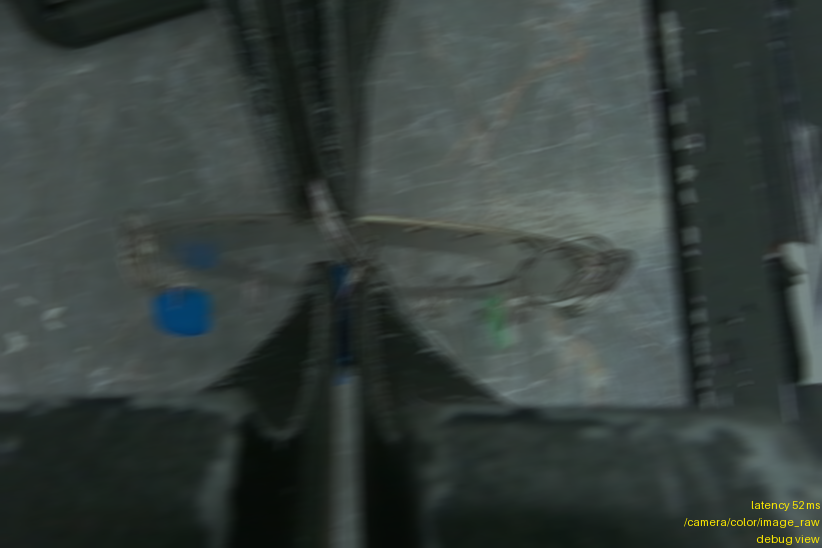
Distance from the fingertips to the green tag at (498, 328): 200 mm.
